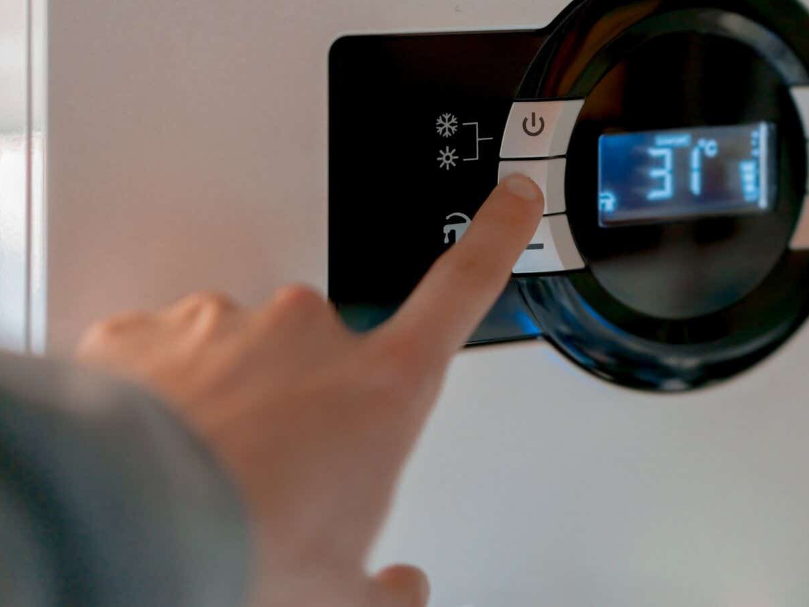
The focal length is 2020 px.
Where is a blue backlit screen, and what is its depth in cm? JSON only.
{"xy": [684, 172], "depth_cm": 68.2}
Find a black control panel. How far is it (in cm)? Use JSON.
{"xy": [664, 167], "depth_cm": 67.9}
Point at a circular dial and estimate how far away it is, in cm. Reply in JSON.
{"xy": [688, 172], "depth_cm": 68.3}
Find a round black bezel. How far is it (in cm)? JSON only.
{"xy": [579, 71], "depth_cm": 66.3}
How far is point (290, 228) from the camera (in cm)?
62.5
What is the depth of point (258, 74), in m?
0.613
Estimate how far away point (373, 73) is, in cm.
63.3
